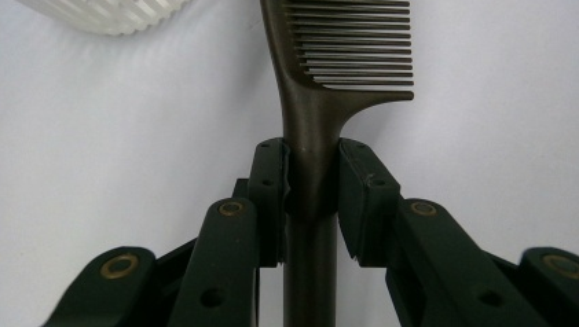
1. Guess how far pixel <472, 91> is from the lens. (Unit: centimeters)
That's 12.9 centimeters.
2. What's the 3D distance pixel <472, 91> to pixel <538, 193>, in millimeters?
51 millimeters or so.
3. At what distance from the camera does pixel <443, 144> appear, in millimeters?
It's roughly 129 millimeters from the lens.
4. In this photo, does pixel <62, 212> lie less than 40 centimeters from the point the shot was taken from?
yes
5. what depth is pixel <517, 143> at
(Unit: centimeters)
Somewhere near 12.6 centimeters.
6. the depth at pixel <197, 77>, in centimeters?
14.3 centimeters.
